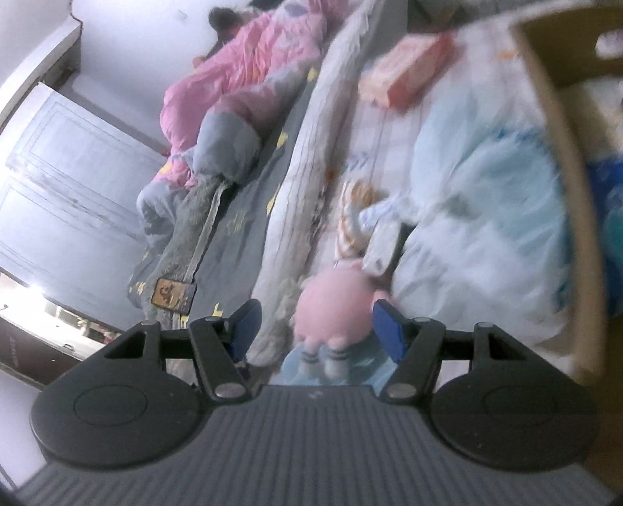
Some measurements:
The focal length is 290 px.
- I need the actual distance from the spot at [428, 311] to the spot at [485, 141], not the on-screen one. Answer in centimetres. Return JSON.
- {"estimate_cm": 14.5}
- does the spot at [518, 195] exceed 8 cm in distance from the camera
Return JSON.
- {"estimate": true}
- Depth of the spot at [228, 227] from the viewer, in centimetres? Return JSON.
- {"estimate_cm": 66.3}
- how far between the spot at [228, 227] and the spot at [114, 210]
Answer in centimetres. Return JSON.
- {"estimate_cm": 233.3}
- Using depth, how far is the spot at [518, 195] from the spot at [210, 444], in centimetres? Return JSON.
- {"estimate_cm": 19.4}
- Ranking the spot at [114, 210] and the spot at [210, 444] by distance from the camera, which comes out farther? Return JSON.
- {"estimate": "spot at [114, 210]"}
- Looking at this photo, what's the depth of the spot at [485, 141], in centimetres? Return JSON.
- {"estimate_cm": 18.6}
- How far is the spot at [428, 311] from me, looking through this camera, in centimetres? Return JSON.
- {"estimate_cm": 22.6}
